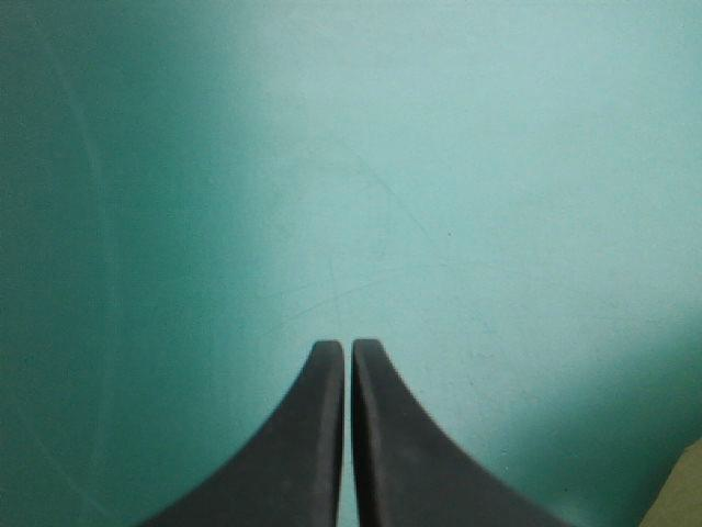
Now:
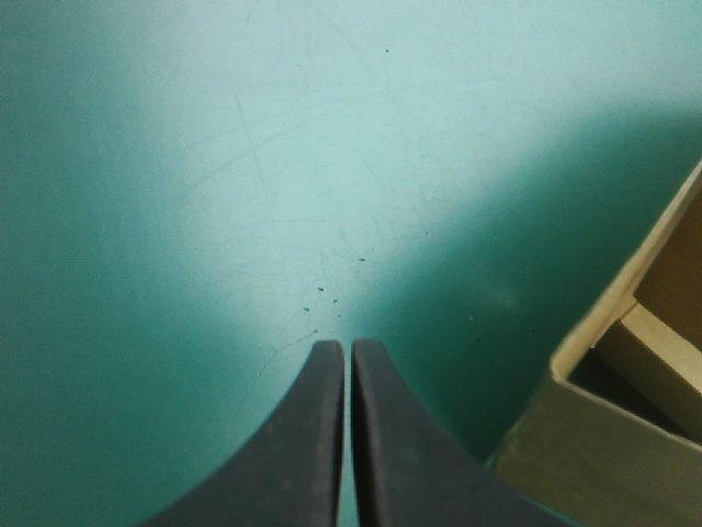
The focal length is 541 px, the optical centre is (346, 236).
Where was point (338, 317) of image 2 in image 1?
hidden
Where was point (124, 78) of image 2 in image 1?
[251, 238]
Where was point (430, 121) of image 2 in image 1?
[481, 290]
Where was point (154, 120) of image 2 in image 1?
[266, 269]
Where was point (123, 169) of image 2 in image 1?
[238, 303]
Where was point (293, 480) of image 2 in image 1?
on the gripper
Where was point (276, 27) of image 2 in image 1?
[365, 211]
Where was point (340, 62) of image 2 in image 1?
[411, 238]
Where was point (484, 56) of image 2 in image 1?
[530, 244]
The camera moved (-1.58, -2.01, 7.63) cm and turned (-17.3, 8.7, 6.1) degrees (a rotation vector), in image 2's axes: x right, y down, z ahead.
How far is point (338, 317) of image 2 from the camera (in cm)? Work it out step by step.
Same point in image 1: hidden, so can't triangulate
Estimated depth ≈ 30.4 cm
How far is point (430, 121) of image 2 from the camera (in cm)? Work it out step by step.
Same point in image 1: (481, 290)
Lens distortion: small
Corrected for the turn = (481, 290) rotated by (17.3, -8.7, -6.1) degrees = (394, 115)
Disparity in x = 394 - 430 = -36 px
Pixels from centre = 394 - 346 = 48 px
Depth = (focal length × move right - pixels from centre × move ahead) / disparity = (541 × (-1.58) - 48 × 7.63) / (-36) = (-854.78 - 366.24) / (-36) = -1221.02 / (-36) = 33.9 cm
